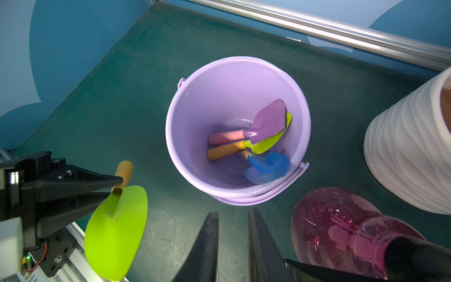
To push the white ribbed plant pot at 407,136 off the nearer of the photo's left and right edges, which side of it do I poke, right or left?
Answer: left
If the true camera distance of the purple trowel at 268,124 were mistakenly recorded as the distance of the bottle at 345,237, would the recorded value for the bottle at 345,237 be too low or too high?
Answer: too high
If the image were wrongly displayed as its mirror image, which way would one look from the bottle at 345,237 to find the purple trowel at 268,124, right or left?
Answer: right
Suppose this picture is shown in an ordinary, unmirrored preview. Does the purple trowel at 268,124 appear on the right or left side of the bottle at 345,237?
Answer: left
